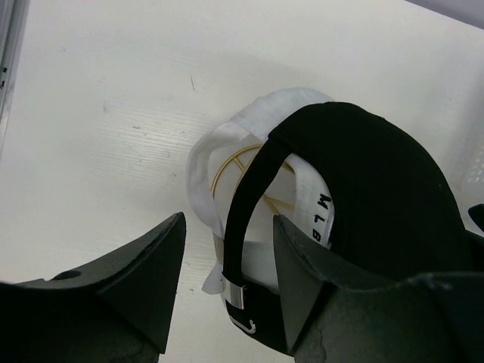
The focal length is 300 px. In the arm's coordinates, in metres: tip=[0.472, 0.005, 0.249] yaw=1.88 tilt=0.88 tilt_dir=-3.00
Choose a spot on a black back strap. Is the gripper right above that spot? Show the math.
Black back strap: pixel (240, 218)
Where the gripper would land: (227, 216)
Offset right in the picture ≈ 0.007 m
Offset up in the picture ≈ -0.001 m
Picture right, in the arm's axes = (cos(yaw), sin(yaw)) = (cos(1.88), sin(1.88)) = (-0.304, 0.953)
Picture up, in the arm's axes = (-sin(yaw), cos(yaw)) = (-0.953, -0.304)
Move = offset right × picture right + offset up × picture up = 0.007 × (-0.304, 0.953) + (-0.001) × (-0.953, -0.304) = (-0.001, 0.007) m
New position = tip + move = (0.472, 0.005) + (-0.001, 0.007) = (0.471, 0.012) m
Length of the move = √((-0.001)² + 0.007²) = 0.007 m
Lined up (within 0.02 m)? 0.007 < 0.02, so yes
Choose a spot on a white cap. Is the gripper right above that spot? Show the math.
White cap: pixel (220, 144)
Where the gripper would land: (227, 216)
Offset right in the picture ≈ -0.002 m
Offset up in the picture ≈ 0.040 m
Picture right, in the arm's axes = (cos(yaw), sin(yaw)) = (cos(1.88), sin(1.88)) = (-0.304, 0.953)
Picture up, in the arm's axes = (-sin(yaw), cos(yaw)) = (-0.953, -0.304)
Move = offset right × picture right + offset up × picture up = -0.002 × (-0.304, 0.953) + 0.040 × (-0.953, -0.304) = (-0.038, -0.014) m
New position = tip + move = (0.472, 0.005) + (-0.038, -0.014) = (0.434, -0.009) m
Length of the move = √((-0.038)² + (-0.014)²) = 0.040 m
Lined up (within 0.02 m)? 0.040 ≥ 0.02, so no
